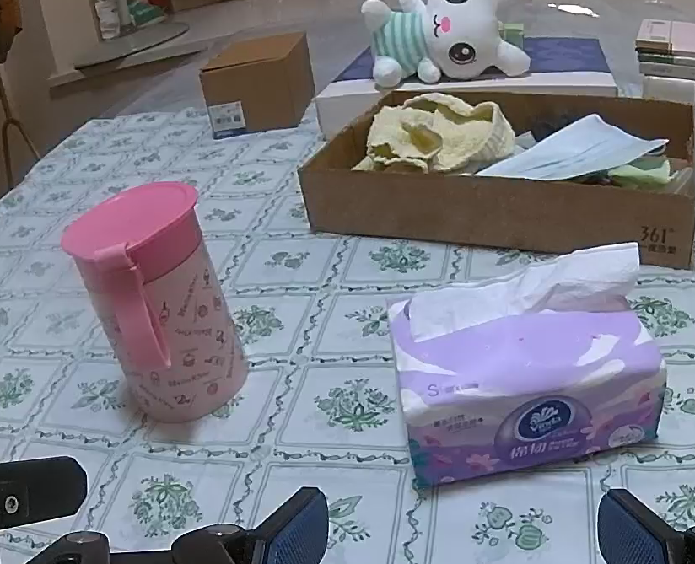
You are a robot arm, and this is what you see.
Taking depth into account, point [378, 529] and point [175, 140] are 71.5 centimeters apart.
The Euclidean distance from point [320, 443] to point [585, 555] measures 16.7 centimeters.
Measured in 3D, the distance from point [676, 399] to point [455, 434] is 14.6 centimeters.
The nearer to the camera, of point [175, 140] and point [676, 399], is point [676, 399].
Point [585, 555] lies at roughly 26.7 centimeters from the camera.
